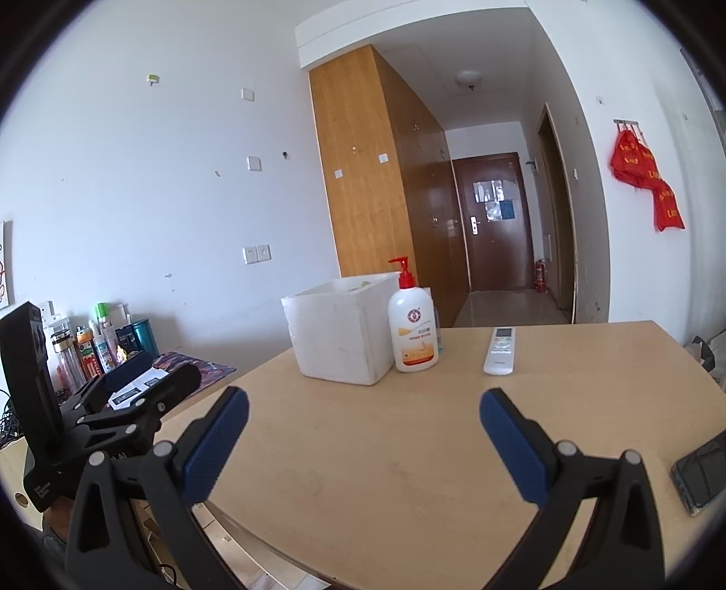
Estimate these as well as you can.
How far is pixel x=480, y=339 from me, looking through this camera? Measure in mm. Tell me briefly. Pixel x=480, y=339 is at a depth of 550 mm.
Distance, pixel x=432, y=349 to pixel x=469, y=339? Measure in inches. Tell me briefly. As the crow flies, pixel x=432, y=349 to pixel x=469, y=339 is 5.3 in.
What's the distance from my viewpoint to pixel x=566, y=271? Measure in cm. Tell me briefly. From where the picture was taken, pixel x=566, y=271 is about 237.8 cm away.
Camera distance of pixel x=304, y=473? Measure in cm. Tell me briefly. From where the picture was taken, pixel x=304, y=473 is about 27.5 cm away.
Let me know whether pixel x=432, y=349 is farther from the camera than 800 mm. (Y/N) N
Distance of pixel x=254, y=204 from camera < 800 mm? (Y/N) N
